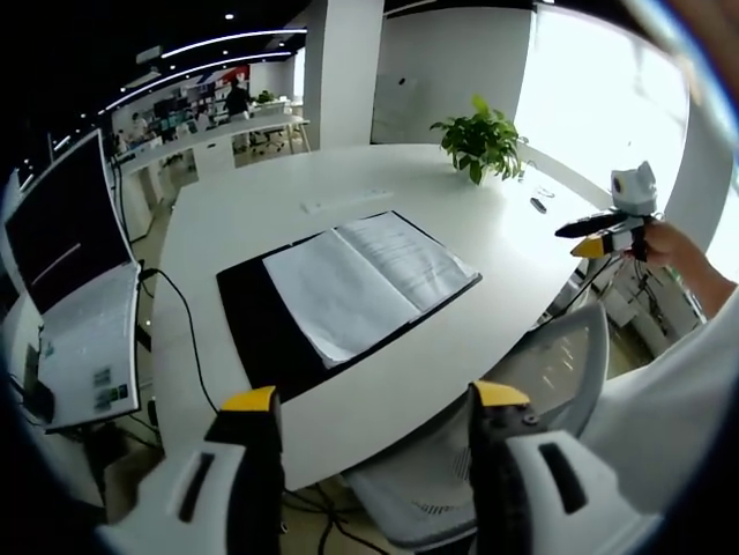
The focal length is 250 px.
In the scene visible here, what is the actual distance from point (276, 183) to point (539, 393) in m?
0.963

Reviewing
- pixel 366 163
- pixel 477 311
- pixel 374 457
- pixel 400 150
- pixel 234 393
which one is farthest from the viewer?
pixel 400 150

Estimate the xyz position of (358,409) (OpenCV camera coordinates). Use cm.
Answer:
(-1.9, 18.0, 29.7)

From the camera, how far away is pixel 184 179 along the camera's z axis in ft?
9.158

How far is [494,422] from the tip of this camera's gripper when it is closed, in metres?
0.064

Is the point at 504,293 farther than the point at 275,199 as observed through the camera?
No

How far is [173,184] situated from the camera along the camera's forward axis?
2.703m

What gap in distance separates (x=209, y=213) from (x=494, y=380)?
86.9 centimetres

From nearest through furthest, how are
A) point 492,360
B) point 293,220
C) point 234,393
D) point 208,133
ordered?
point 234,393 < point 492,360 < point 293,220 < point 208,133

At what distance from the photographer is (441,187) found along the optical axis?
0.855m

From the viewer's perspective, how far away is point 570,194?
4.042 feet

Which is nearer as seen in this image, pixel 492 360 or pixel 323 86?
pixel 492 360

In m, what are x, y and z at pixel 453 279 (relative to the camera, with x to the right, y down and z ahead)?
(0.165, 0.003, 0.479)

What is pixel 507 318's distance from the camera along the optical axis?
42.6cm

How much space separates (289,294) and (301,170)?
2.188ft

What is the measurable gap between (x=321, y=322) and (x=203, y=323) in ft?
0.749

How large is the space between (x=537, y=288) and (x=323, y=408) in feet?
1.745

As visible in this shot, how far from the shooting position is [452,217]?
68.9cm

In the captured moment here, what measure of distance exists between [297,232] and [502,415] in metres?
0.580

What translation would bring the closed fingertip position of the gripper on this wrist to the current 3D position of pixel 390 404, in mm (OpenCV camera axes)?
(22, 117, 190)

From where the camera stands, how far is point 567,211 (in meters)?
0.951

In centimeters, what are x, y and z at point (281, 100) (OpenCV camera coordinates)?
(-196.1, -380.4, 392.1)

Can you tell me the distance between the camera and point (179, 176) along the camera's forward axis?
294.3cm

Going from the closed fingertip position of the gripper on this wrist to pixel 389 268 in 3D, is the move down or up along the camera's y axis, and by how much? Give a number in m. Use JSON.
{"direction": "up", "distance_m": 0.076}

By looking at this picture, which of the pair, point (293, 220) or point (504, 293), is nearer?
point (504, 293)

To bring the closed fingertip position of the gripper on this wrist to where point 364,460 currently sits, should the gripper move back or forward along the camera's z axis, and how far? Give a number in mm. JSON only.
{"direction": "forward", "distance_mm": 132}

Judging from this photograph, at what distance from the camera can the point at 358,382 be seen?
328mm
